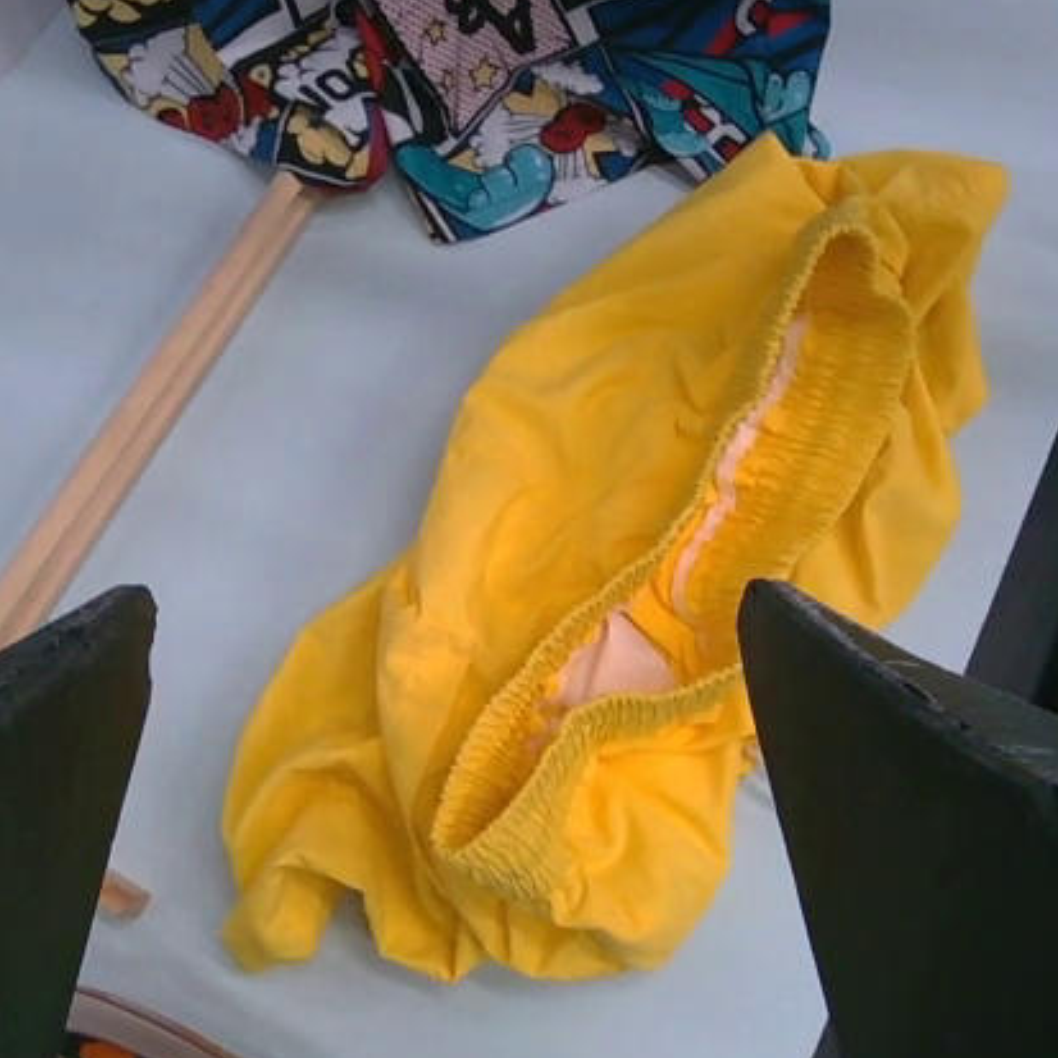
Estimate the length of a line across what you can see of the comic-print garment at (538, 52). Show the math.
Physical size ≈ 45.3 cm
Opposite edges: (93, 52), (821, 52)
Apparent size = 821 - 93 = 728 px
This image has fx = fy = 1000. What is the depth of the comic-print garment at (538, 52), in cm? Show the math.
Depth = focal length × physical size / apparent size = 1000 × 45.3 / 728 = 62.2 cm
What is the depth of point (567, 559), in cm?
46.0
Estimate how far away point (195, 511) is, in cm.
54.7
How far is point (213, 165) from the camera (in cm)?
64.0
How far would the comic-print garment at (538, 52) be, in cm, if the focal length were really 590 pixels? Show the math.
Depth = focal length × physical size / apparent size = 590 × 45.3 / 728 = 36.7 cm
